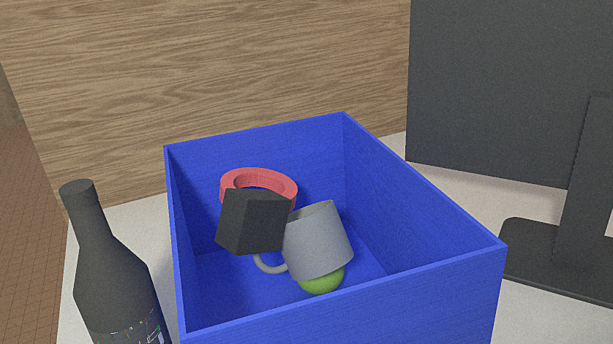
If you measured straight from the box at (252, 220) to the mug at (311, 243) with a ruler, what would you get? Roughly is fine. Answer: 87 mm
If you measured straight from the bottle at (113, 285) to point (347, 226) with a ruler, what would you get? Roughly is fine. Answer: 479 mm
If you measured straight from point (415, 342) to point (507, 96) with a ruler, what would you get? Roughly is fine. Answer: 387 mm
If you measured straight from point (512, 4) to point (599, 32) with a ruler, what would you get? Roughly is fine. Answer: 107 mm
If you measured straight from point (543, 9) to point (113, 50) with a ruler, what would you get? Roughly is fine. Answer: 724 mm
Find the distance between point (347, 226) and the camera. Roughly is fine. Answer: 826 mm
How far is the box at (252, 220) from me, looking through this camera? Roughly is fine. Answer: 497 mm
